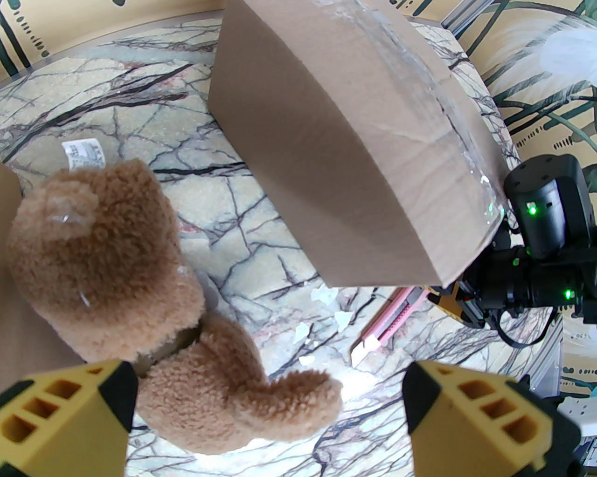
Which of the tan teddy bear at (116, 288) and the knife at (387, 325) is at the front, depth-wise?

the tan teddy bear

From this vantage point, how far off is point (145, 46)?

307 millimeters

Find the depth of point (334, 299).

306 millimeters

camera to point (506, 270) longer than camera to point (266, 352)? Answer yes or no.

no

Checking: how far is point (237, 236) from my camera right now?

295 millimeters

